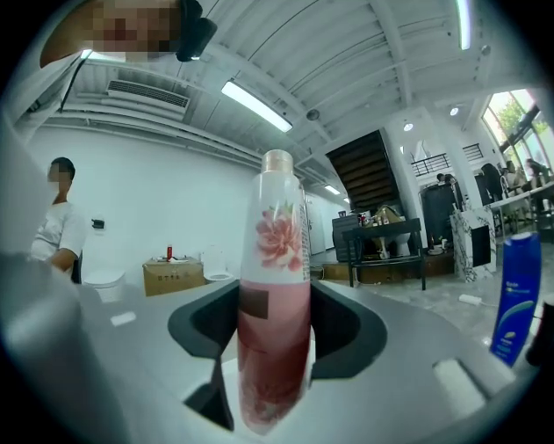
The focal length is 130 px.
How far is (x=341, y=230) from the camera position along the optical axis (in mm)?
2372

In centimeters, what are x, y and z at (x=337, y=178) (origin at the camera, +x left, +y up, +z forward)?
(-218.6, 154.8, 438.2)

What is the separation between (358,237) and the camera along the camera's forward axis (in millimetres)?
1602

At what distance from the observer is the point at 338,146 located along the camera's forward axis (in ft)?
8.144

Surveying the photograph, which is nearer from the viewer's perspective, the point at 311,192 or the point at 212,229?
the point at 212,229

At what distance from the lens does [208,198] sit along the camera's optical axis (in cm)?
217.4

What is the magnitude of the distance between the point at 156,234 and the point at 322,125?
3.434 m

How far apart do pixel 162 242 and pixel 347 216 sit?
310.8cm

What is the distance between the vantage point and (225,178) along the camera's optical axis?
245.5 cm

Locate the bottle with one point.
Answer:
(275, 305)

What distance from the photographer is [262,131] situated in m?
2.279

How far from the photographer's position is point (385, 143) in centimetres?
223.3

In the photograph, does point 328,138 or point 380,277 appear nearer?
point 380,277

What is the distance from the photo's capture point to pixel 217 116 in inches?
70.25

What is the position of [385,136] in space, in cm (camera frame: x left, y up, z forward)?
(-226.7, 176.1, 197.2)

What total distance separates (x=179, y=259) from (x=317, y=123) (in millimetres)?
3034

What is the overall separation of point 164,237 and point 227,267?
1.138m

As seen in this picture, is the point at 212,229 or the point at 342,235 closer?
the point at 342,235
